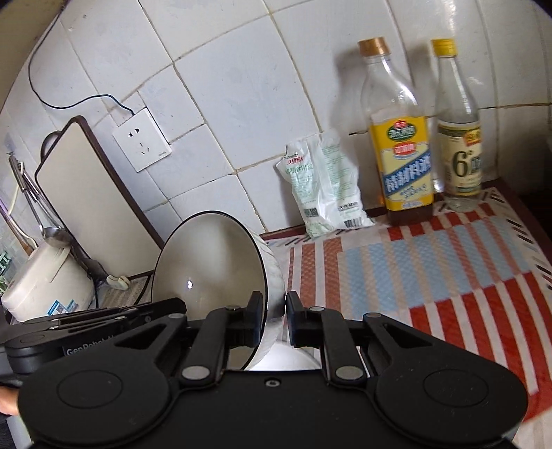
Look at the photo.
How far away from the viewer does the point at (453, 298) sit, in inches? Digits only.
9.5
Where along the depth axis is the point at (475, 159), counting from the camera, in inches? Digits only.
10.5
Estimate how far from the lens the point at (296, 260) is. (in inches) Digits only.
15.6
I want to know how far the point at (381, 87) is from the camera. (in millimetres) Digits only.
272
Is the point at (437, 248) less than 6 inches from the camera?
No.
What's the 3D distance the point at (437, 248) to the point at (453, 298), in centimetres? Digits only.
8.2
